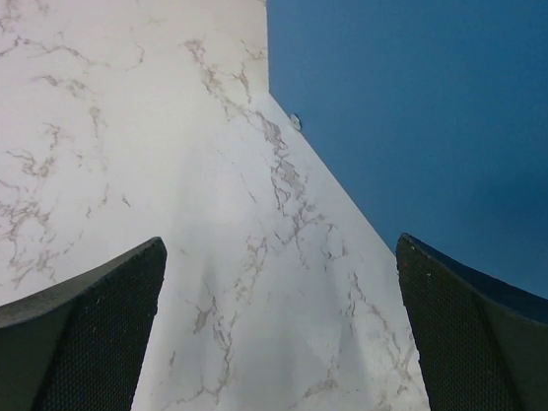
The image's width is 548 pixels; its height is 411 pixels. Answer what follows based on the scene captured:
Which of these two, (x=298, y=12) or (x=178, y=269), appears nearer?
(x=298, y=12)

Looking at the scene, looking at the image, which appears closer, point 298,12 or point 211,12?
point 298,12

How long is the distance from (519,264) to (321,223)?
10.8 cm

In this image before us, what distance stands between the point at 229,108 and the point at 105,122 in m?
0.08

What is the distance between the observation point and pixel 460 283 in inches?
3.81

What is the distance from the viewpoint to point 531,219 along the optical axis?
112mm

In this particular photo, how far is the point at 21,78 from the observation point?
268 millimetres

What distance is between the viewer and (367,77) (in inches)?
6.04

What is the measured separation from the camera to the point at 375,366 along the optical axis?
0.607 feet

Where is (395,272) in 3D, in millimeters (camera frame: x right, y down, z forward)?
(65, 36, 205)

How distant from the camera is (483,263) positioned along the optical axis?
14.4cm

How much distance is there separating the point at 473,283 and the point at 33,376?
9.9 centimetres

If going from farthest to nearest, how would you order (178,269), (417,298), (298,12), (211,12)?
1. (211,12)
2. (178,269)
3. (298,12)
4. (417,298)

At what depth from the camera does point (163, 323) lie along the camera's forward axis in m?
0.20

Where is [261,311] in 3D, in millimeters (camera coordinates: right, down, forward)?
(-6, 54, 198)

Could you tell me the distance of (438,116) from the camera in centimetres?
12.7

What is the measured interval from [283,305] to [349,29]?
13.3 cm

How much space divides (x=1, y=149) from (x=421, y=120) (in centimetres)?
24.8

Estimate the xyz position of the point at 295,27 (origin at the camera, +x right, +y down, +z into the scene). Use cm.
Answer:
(1.0, -8.7, 18.6)

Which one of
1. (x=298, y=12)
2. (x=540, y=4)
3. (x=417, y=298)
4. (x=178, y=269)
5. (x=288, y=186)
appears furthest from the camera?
(x=288, y=186)

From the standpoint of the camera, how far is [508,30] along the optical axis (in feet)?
0.30

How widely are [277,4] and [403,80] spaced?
9.2cm

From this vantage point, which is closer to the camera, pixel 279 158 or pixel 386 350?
pixel 386 350
